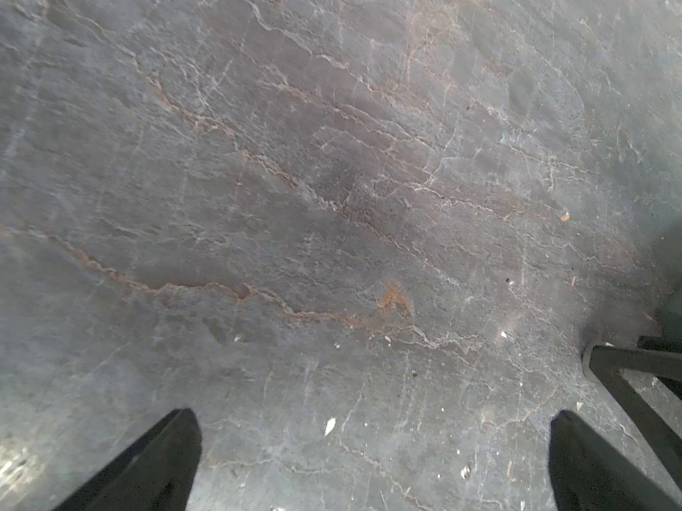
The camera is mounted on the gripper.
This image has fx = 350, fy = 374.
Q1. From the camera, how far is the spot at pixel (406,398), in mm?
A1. About 172 mm.

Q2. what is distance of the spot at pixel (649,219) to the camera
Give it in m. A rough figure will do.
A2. About 0.26 m.

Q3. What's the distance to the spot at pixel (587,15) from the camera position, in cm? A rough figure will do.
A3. About 25 cm.

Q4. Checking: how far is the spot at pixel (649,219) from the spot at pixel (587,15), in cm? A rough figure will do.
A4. About 16 cm.

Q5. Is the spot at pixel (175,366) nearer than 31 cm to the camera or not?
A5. Yes.

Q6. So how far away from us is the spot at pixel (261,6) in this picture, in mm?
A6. About 154 mm.

